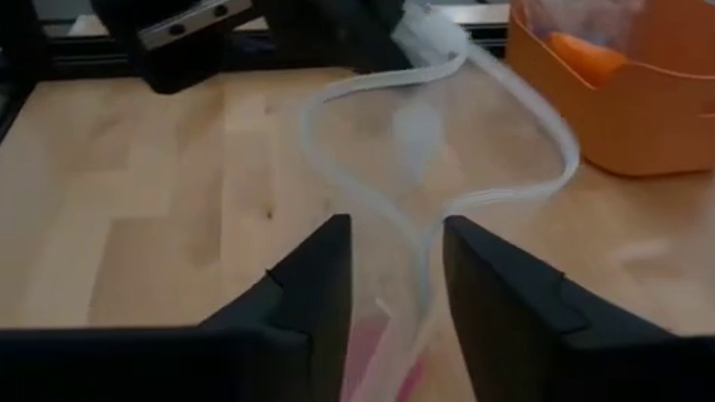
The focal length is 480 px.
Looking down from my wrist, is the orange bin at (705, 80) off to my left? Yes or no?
No

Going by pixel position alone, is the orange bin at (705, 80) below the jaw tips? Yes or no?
No

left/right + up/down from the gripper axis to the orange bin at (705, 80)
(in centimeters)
26.5 cm to the right; 2.5 cm down

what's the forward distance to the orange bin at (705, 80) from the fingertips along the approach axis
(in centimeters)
27.1 cm

